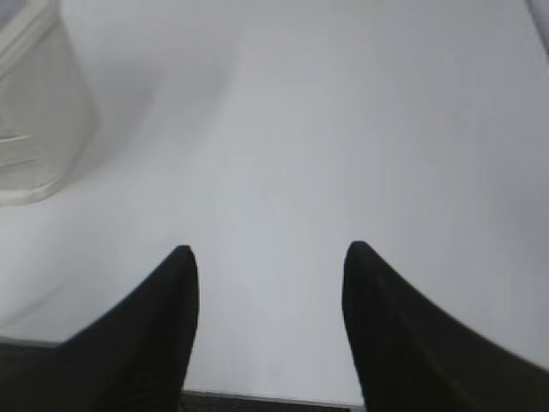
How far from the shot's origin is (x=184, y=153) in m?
0.447

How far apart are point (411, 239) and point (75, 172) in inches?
13.29

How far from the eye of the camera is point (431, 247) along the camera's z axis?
37.9 cm

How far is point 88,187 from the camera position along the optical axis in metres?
0.423

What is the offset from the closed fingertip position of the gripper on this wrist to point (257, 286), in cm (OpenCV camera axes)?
(-1.5, 5.7, 24.0)

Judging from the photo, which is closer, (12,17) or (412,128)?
(12,17)

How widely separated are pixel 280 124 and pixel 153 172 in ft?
0.477

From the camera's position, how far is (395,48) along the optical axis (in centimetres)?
54.0

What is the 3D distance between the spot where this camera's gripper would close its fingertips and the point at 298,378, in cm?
23.0

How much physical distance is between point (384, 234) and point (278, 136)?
0.157m

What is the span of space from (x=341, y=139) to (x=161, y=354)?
39.1cm

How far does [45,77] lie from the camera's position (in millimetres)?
378

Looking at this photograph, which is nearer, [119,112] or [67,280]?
[67,280]

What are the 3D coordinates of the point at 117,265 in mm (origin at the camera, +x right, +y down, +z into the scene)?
(-141, 67, 374)

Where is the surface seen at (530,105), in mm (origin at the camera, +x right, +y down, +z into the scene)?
(286, -96, 477)

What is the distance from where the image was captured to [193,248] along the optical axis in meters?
0.383

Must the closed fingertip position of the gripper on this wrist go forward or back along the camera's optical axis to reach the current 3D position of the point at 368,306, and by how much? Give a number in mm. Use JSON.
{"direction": "back", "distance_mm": 24}

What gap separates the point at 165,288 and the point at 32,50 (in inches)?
13.75

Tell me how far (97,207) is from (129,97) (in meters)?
0.153

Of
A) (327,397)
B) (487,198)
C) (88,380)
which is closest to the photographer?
(88,380)

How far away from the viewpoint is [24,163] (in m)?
0.387

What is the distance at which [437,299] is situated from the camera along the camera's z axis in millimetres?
352

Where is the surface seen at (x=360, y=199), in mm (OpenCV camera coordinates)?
(82, 9, 409)

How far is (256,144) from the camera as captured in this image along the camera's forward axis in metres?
0.452

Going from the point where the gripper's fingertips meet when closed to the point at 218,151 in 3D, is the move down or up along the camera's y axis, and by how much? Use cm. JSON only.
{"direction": "up", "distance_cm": 6.7}

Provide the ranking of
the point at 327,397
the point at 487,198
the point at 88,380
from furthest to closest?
the point at 487,198 → the point at 327,397 → the point at 88,380
